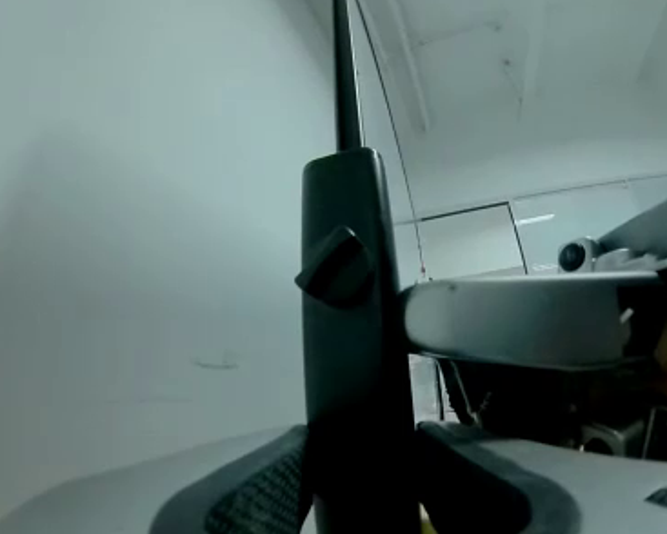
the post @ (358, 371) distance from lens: 94 mm.
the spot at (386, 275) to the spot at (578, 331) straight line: 64 mm.
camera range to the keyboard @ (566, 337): Can't see any keyboard.
